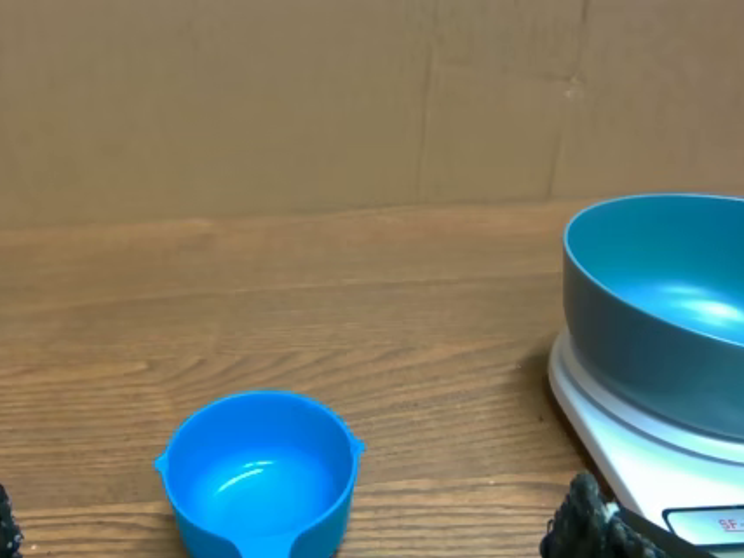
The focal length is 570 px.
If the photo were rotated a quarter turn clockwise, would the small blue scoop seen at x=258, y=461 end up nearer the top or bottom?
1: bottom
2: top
2: top
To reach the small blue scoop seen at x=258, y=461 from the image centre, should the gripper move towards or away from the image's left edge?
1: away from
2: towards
2: towards
